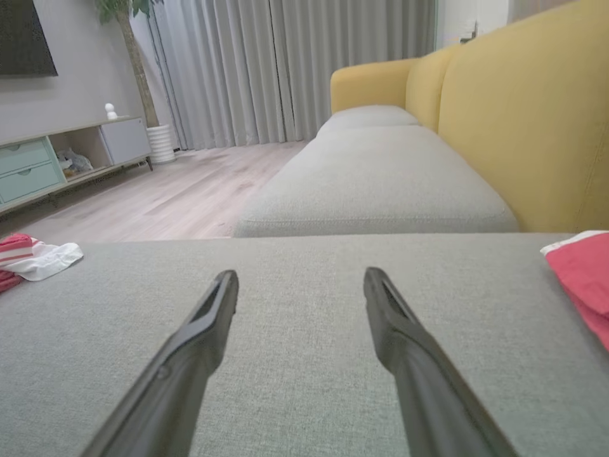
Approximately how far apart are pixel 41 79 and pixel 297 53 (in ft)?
7.505

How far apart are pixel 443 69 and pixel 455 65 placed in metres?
0.221

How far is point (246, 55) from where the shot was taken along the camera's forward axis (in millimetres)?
3471

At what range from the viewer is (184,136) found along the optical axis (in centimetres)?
390.9

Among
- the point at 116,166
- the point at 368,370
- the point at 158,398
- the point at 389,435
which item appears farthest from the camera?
the point at 116,166

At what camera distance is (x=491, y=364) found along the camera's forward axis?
0.206m

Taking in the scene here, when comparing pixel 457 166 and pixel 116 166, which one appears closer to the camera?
pixel 457 166

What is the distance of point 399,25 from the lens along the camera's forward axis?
124.36 inches

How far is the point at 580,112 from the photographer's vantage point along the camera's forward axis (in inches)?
18.89

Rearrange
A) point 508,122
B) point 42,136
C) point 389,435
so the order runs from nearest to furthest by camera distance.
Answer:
point 389,435
point 508,122
point 42,136

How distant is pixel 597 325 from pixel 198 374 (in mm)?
267

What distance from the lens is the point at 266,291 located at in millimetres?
304

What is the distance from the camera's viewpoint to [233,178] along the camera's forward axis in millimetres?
2372

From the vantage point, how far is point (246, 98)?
143.46 inches

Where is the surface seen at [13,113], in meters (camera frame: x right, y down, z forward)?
(-2.003, -0.799, 2.092)

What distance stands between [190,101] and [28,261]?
381.5 cm

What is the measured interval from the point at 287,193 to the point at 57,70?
2809 mm

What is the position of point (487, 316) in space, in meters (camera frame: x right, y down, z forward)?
(0.148, 0.071, 0.250)

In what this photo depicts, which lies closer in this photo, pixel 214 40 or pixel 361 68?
pixel 361 68

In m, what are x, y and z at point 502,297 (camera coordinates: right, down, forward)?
(0.173, 0.060, 0.270)

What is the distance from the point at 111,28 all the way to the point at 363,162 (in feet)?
11.144

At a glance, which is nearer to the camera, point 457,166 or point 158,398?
point 158,398

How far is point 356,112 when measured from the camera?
87.32 inches
